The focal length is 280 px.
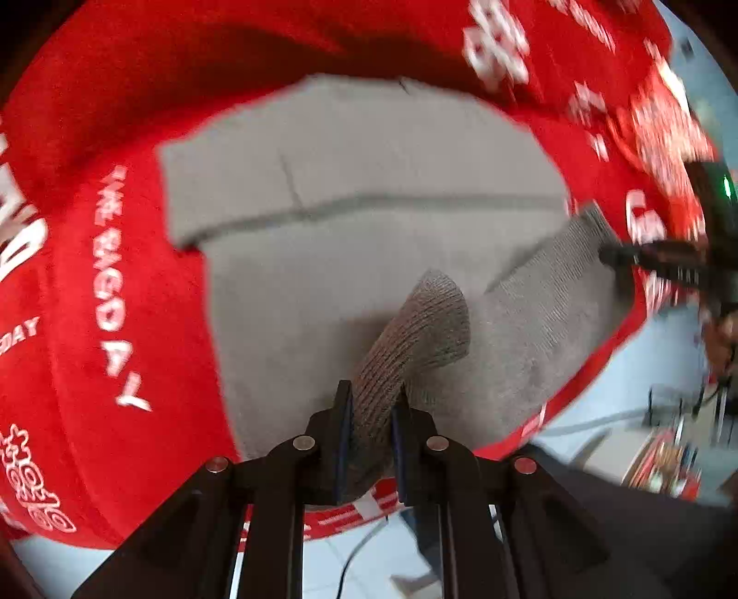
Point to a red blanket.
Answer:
(106, 230)

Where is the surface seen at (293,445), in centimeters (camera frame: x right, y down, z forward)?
(-2.4, 4.2, 7.8)

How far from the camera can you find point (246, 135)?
0.708 feet

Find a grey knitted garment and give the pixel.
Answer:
(369, 184)

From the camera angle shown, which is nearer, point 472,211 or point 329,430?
point 329,430

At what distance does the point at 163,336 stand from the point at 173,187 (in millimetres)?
127

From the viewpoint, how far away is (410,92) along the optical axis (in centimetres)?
32.8

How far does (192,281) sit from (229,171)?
3.82 inches

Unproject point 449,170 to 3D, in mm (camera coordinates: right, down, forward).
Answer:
(87, -154, 280)

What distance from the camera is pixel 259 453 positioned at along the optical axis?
181mm

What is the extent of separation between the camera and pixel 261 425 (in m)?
0.18

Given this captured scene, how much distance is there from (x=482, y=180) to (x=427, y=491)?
0.32 m

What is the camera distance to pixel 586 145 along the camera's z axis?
1.356ft

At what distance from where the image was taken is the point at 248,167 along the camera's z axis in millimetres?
195

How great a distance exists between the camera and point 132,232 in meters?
0.21

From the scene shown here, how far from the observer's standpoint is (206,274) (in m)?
0.21

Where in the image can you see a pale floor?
(623,391)

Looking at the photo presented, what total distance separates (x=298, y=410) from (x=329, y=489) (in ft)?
0.43

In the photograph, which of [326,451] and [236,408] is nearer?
[326,451]
